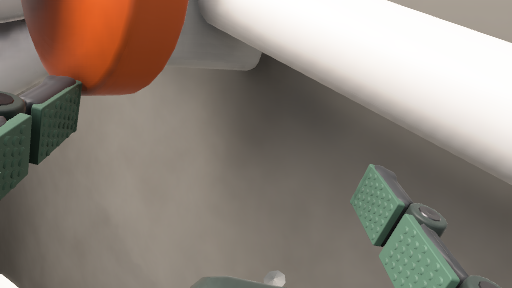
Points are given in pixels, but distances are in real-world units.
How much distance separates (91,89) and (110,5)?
4.1 cm

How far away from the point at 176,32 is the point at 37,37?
0.248ft

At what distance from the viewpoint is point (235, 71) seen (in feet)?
1.774

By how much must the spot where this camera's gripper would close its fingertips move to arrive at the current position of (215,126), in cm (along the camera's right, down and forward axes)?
(-5.3, -3.0, 41.2)

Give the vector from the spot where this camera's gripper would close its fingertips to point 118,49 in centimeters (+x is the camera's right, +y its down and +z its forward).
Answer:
(-4.0, -3.7, -3.6)

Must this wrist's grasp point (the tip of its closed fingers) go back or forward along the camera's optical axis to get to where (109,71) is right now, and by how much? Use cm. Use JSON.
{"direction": "back", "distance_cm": 2.9}

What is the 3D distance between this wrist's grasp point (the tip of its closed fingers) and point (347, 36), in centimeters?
13.2

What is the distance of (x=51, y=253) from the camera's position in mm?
1147

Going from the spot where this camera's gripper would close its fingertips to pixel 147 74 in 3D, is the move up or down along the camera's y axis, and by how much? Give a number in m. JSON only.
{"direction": "up", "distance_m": 0.032}

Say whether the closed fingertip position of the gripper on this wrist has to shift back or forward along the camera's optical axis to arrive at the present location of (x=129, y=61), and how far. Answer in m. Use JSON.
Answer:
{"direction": "back", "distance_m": 0.030}

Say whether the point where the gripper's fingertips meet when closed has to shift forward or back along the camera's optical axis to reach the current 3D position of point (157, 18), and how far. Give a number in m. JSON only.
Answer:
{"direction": "back", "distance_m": 0.036}

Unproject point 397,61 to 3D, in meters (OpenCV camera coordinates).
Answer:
(0.090, -0.053, 0.228)

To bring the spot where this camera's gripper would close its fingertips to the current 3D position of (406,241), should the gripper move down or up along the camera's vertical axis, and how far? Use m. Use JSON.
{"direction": "down", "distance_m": 0.036}

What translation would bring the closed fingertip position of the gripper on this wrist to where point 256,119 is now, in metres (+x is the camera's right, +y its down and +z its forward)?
(0.013, -0.038, 0.353)

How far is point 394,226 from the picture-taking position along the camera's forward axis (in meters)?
0.156

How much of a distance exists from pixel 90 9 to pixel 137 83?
0.117 feet

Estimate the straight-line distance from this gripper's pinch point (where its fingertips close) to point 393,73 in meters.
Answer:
0.126

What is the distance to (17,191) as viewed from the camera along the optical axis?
1.297m

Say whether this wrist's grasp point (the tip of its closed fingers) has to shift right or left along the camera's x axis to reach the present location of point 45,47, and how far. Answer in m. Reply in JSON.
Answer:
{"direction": "left", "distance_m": 0.085}

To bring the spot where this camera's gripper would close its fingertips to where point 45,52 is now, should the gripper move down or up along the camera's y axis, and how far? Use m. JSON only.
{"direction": "up", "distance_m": 0.044}
